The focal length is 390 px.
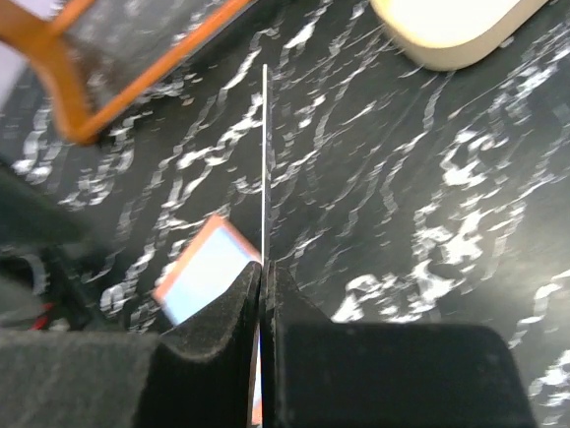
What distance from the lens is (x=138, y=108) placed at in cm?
43.9

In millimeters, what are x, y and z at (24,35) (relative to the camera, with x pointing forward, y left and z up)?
(445, 300, 205)

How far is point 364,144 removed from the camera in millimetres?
318

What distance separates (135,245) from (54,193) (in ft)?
0.527

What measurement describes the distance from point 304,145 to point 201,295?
16.4 centimetres

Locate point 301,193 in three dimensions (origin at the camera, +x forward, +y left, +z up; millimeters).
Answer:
(335, -14, 18)

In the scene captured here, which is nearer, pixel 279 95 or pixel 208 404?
pixel 208 404

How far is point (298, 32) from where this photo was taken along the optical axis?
0.362 m

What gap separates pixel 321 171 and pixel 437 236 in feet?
0.353

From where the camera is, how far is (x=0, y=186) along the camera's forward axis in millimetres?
244

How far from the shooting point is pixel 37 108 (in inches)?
20.66

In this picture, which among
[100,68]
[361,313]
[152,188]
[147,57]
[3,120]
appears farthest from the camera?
[3,120]

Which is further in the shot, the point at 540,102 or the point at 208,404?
the point at 540,102

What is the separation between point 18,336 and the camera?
3.3 cm

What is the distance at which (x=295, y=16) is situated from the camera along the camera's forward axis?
0.366 meters

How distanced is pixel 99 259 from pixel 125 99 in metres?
0.177

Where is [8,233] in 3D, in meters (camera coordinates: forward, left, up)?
(0.255, 0.185, -0.013)

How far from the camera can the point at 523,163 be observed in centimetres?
26.7

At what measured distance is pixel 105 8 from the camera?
48.2 centimetres

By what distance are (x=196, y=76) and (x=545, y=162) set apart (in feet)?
1.071

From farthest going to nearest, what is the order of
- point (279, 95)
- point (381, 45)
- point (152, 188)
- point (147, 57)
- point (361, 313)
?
point (147, 57) → point (152, 188) → point (279, 95) → point (381, 45) → point (361, 313)

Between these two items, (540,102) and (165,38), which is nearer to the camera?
(540,102)

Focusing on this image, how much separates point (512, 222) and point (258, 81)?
25.0 centimetres
